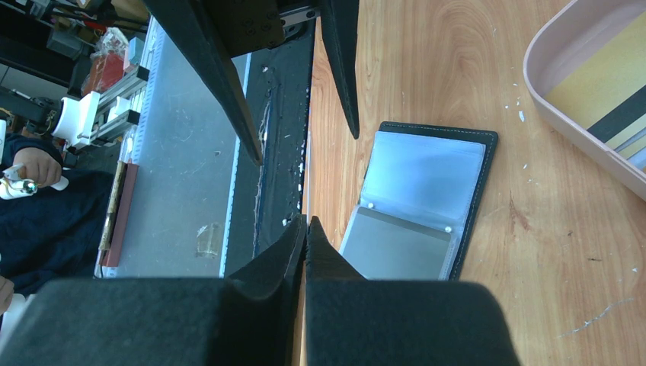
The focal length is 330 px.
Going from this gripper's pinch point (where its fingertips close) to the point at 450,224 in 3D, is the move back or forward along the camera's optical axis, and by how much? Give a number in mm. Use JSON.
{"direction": "forward", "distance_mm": 93}

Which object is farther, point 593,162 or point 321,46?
point 321,46

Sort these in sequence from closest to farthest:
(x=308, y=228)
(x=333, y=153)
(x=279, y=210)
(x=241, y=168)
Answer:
(x=308, y=228), (x=333, y=153), (x=279, y=210), (x=241, y=168)

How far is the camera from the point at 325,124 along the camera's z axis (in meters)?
0.363

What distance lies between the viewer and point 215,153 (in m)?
0.486

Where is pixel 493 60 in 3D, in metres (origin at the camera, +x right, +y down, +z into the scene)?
(0.139, -0.097, 0.261)

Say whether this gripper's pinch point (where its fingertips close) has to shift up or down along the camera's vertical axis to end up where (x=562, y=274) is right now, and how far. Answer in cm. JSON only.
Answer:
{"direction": "down", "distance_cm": 3.8}

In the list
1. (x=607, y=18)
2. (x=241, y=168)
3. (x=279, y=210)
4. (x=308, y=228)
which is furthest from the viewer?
(x=241, y=168)

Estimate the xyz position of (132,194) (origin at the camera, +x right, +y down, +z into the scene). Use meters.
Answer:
(-0.371, 0.025, 0.645)

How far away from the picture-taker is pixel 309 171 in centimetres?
36.1

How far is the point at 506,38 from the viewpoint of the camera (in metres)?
0.259

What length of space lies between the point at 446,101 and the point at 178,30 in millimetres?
216

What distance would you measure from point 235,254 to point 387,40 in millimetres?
299

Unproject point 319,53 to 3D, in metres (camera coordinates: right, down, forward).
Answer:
(-0.001, -0.154, 0.397)

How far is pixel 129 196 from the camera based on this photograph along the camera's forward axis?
63.9cm

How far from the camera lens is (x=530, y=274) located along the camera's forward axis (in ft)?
0.699

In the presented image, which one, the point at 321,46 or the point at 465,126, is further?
the point at 321,46

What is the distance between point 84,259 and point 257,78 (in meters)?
0.745

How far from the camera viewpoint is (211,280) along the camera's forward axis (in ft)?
0.111

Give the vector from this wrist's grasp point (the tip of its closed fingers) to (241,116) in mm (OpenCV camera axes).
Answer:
(-36, -54, 26)

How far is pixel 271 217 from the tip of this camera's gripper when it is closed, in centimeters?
24.1

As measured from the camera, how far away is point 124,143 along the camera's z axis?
748 mm

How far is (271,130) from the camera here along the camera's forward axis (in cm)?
42.1

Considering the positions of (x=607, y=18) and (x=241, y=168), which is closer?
(x=607, y=18)

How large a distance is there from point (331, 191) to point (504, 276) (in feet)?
0.558

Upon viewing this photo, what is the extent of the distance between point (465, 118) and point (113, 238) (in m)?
0.635

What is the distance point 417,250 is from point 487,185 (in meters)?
0.071
